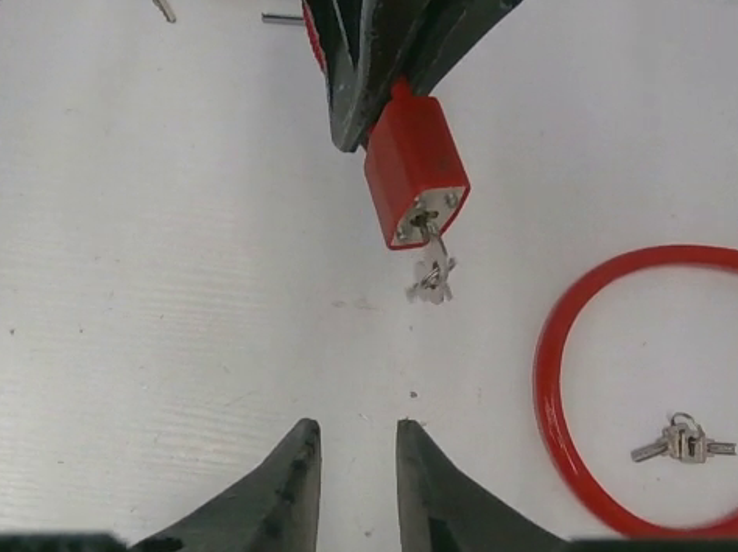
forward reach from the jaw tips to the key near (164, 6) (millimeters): 273
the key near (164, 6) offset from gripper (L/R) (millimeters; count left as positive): +108
